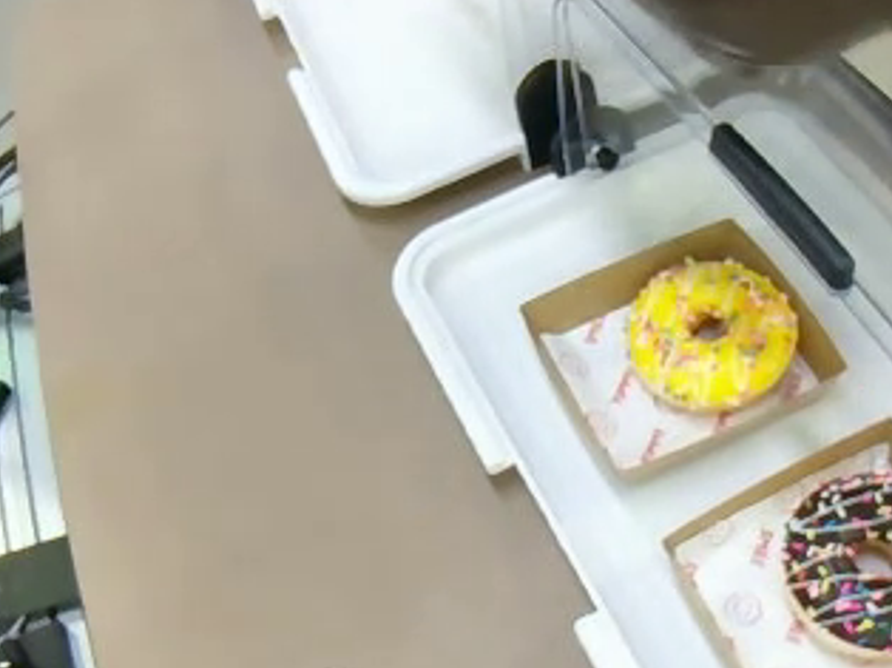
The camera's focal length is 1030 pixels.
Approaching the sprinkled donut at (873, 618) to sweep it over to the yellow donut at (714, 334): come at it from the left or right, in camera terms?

right

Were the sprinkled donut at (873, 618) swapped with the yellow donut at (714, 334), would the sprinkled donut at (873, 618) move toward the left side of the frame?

yes

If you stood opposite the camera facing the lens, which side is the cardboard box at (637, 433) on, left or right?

left

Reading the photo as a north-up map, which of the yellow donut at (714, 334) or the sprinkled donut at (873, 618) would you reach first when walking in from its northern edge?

the yellow donut

